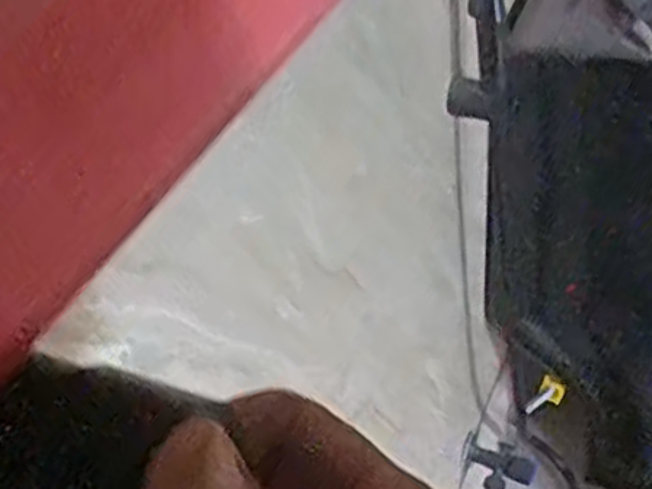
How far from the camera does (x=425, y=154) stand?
2.523 ft

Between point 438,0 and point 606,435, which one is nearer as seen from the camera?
point 438,0

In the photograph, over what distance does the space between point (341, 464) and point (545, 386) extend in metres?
0.961

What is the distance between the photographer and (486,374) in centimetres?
109.3

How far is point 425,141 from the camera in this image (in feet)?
2.513

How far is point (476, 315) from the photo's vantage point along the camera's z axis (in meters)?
1.035

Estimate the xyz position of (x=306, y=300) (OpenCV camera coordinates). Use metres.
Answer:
(-0.011, 0.034, 0.572)

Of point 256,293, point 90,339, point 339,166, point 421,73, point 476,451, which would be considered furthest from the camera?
point 476,451

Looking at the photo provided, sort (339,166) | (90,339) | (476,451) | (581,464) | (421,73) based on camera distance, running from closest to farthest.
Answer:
(90,339), (339,166), (421,73), (476,451), (581,464)

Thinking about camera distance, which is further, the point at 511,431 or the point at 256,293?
the point at 511,431

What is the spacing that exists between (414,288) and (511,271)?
0.966 ft

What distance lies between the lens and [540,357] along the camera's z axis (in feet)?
3.670

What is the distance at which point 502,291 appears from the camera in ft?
3.554

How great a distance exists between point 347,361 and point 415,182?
180mm

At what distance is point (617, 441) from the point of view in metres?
1.162

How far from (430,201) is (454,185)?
0.061 metres

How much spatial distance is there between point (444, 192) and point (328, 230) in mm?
267

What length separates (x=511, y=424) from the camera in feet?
3.832

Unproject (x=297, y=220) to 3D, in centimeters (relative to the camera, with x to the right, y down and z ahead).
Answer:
(-1.6, -1.3, 54.6)

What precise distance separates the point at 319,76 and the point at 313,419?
33.2cm

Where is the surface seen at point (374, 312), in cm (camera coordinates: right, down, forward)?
(3.6, 5.0, 69.5)

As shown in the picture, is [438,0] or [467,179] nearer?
[438,0]

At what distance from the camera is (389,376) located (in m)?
0.772
